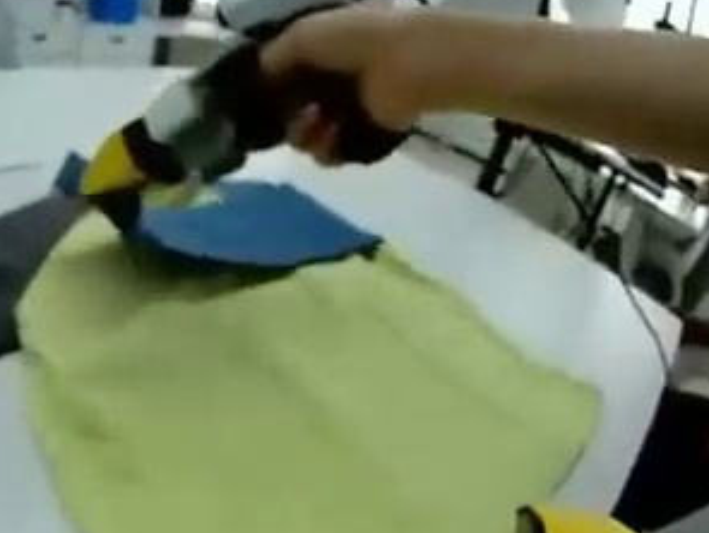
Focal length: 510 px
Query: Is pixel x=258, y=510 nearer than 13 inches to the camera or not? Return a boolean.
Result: true
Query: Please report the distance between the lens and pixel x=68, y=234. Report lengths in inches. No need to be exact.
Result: 14 inches
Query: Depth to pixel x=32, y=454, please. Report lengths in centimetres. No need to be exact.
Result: 18 centimetres
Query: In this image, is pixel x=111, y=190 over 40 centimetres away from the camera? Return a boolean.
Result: false
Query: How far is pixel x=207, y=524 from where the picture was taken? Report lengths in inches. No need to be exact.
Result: 7 inches
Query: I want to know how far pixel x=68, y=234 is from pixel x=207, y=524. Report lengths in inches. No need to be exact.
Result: 10 inches
